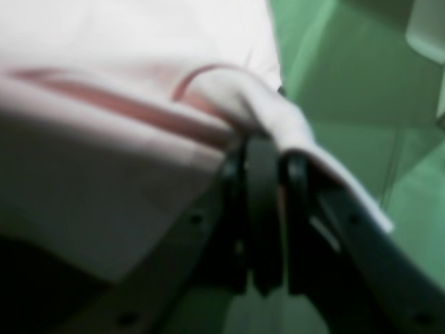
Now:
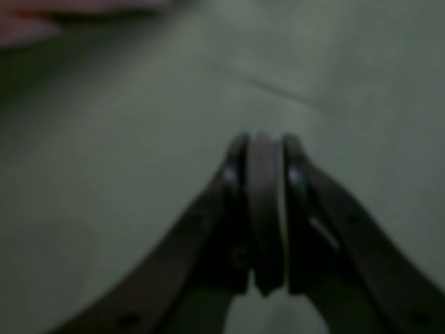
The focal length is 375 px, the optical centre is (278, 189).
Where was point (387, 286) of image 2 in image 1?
on the gripper
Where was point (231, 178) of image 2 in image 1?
on the gripper
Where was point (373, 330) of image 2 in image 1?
on the gripper
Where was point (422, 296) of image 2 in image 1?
on the gripper
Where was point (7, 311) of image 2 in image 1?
out of view
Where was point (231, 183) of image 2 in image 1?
on the gripper
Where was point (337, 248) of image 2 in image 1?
on the gripper
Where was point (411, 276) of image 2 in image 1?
on the gripper
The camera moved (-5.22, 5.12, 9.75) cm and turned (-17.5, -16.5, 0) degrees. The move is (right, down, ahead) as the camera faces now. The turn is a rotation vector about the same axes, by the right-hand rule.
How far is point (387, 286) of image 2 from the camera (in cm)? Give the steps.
Match in image 1: it moves with the camera, so can't triangulate
Estimated depth ~ 6.5 cm
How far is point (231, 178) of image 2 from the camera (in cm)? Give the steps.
Match in image 1: it moves with the camera, so can't triangulate
Estimated depth ~ 9.7 cm
